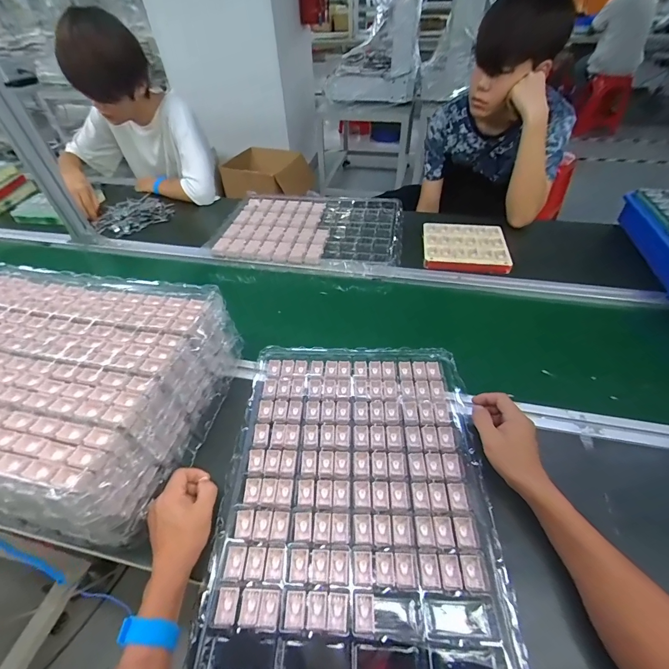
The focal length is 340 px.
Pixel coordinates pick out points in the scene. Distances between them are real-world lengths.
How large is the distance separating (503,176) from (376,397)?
886mm

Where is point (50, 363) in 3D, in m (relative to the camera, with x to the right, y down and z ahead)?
(-0.422, 0.042, 0.503)

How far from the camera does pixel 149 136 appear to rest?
3.888ft

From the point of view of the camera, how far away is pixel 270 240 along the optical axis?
91.2 cm

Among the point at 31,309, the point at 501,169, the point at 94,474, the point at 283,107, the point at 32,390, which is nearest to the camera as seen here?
the point at 94,474

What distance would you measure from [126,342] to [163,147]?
3.222 ft

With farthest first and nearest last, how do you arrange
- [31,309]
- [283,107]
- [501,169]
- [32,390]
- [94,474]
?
1. [283,107]
2. [501,169]
3. [31,309]
4. [32,390]
5. [94,474]

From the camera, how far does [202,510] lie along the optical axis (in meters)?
0.435

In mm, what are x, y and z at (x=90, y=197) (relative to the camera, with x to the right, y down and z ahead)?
(-750, -422, 1039)

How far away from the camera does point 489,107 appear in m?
0.876

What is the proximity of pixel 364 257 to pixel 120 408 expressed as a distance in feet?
2.106

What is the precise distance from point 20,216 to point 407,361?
1289mm

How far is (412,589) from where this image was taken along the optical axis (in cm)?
39.8

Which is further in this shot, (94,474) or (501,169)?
(501,169)

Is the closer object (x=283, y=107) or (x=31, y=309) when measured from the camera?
(x=31, y=309)

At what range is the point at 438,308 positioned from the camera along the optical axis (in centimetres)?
90.1

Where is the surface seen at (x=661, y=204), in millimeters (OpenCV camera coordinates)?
(784, -310, 810)

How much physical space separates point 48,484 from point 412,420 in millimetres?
469

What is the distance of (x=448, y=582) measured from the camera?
15.84 inches

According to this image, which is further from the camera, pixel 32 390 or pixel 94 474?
pixel 32 390

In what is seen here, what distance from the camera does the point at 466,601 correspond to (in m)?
0.388

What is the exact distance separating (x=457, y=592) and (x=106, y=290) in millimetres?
704

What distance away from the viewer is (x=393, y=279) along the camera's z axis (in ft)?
2.678
